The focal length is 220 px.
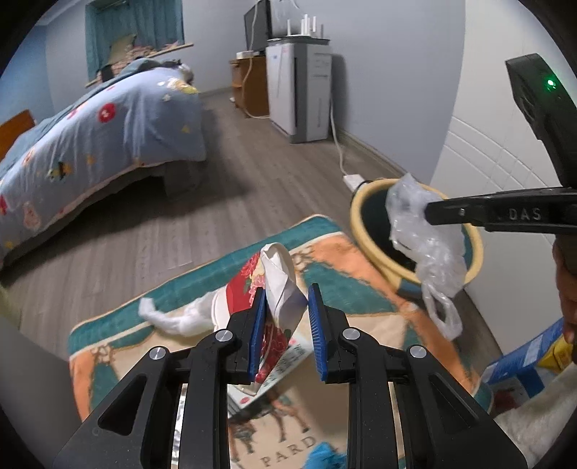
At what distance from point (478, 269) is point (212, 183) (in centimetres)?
90.8

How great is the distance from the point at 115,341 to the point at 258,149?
1.053 m

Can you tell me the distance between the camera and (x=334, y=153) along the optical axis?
1028 mm

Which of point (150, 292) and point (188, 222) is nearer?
point (150, 292)

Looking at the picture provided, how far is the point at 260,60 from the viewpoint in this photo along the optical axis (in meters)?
1.163

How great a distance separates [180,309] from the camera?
0.820ft

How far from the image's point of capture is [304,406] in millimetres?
184

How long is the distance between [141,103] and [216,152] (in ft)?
1.883

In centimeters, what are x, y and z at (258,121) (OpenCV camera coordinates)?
(-21.9, -83.2, 141.6)

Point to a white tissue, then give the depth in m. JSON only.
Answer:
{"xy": [168, 320], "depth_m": 0.216}

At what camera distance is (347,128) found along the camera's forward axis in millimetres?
1046

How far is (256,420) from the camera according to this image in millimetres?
174

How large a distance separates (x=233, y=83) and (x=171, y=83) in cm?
127.5

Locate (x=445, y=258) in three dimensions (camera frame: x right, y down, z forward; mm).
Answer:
(124, 16, 144)

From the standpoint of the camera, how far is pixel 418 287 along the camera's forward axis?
245 millimetres

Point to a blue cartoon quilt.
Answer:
(108, 130)

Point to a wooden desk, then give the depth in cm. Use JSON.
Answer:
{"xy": [252, 83], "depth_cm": 129.0}

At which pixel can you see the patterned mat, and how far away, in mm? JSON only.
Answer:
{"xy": [346, 260], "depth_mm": 301}

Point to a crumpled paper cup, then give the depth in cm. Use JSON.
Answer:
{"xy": [279, 284], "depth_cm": 11.7}

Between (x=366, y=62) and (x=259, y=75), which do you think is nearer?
(x=366, y=62)

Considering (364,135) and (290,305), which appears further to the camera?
(364,135)

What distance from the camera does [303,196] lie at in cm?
78.8
